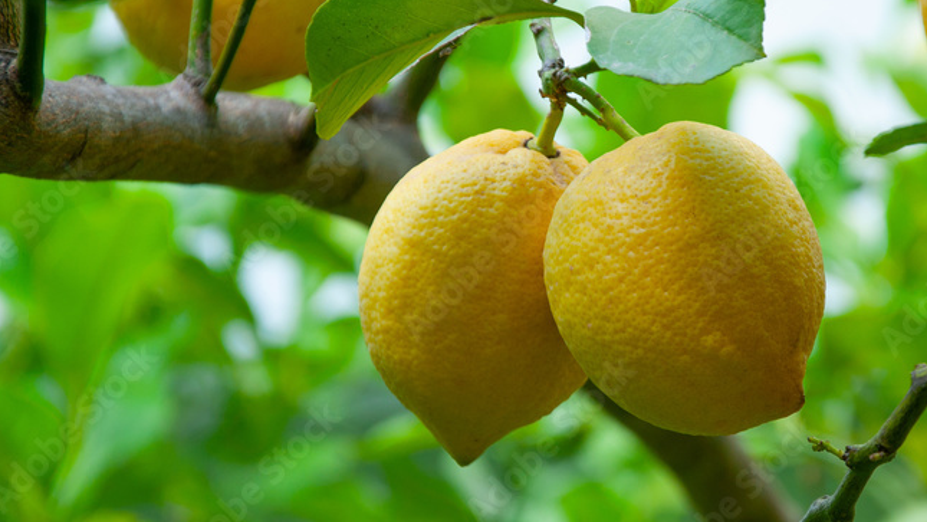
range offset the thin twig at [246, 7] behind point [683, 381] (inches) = 2.4
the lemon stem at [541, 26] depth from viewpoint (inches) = 16.4
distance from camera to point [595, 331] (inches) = 14.8
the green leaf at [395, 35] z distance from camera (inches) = 15.2
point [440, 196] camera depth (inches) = 16.1
